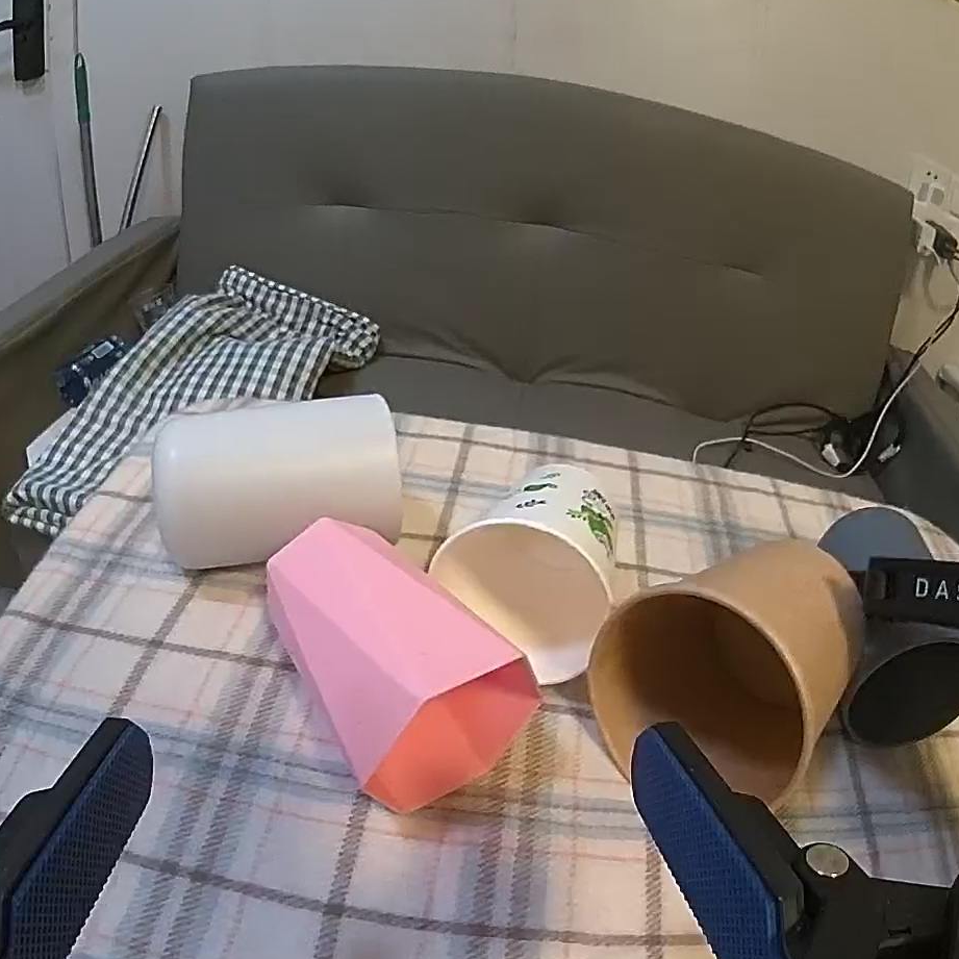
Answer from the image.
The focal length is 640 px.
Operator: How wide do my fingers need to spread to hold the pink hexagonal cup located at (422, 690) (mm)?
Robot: 55
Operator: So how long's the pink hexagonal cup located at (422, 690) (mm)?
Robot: 107
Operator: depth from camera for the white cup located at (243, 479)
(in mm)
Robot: 251
